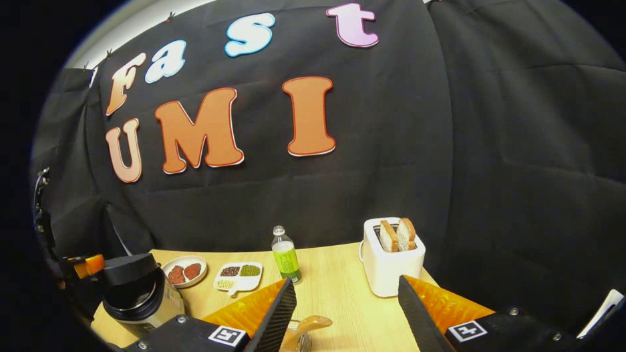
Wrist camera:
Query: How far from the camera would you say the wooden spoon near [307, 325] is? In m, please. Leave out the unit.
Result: 0.239
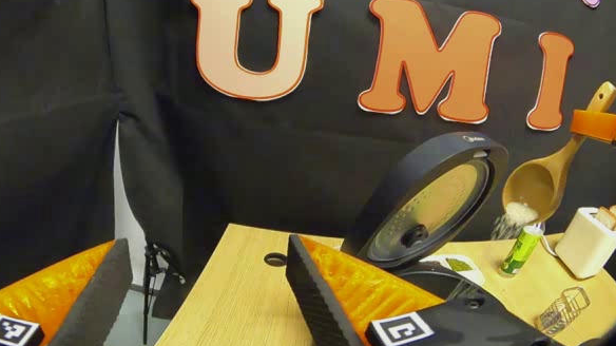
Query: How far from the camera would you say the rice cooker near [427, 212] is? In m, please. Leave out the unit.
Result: 0.456
